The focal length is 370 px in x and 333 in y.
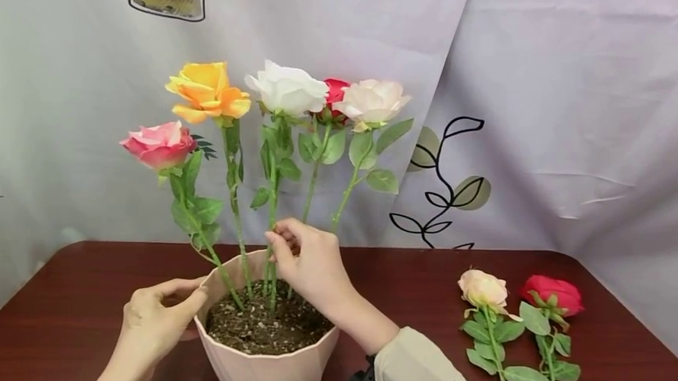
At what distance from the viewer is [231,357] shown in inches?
13.61

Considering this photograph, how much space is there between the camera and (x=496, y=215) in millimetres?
697

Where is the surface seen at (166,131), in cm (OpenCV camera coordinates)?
(-17.8, -6.7, 36.2)

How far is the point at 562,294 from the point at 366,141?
0.418 m

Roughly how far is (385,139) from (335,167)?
215 millimetres

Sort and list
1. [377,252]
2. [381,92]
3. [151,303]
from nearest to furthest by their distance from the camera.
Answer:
1. [151,303]
2. [381,92]
3. [377,252]

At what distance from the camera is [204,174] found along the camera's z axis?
0.617 metres

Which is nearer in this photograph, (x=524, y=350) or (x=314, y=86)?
(x=314, y=86)

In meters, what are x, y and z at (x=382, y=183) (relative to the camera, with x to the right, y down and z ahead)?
(0.054, -0.010, 0.463)

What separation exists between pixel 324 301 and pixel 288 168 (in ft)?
0.559

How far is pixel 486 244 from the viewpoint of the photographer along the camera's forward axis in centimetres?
74.8

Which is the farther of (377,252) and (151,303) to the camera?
(377,252)

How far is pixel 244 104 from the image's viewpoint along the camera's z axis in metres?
0.415

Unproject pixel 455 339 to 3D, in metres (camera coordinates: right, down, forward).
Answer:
(0.170, 0.243, 0.559)

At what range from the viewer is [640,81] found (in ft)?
1.703

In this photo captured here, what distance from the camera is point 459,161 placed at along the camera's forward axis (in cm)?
64.9

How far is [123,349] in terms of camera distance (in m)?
0.312

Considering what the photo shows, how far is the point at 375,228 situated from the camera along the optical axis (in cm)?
71.3

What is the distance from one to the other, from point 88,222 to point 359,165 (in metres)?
0.531

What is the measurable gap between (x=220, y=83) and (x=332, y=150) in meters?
0.165

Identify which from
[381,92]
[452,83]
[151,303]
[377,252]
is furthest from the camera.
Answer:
[377,252]

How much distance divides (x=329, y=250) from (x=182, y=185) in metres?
0.180
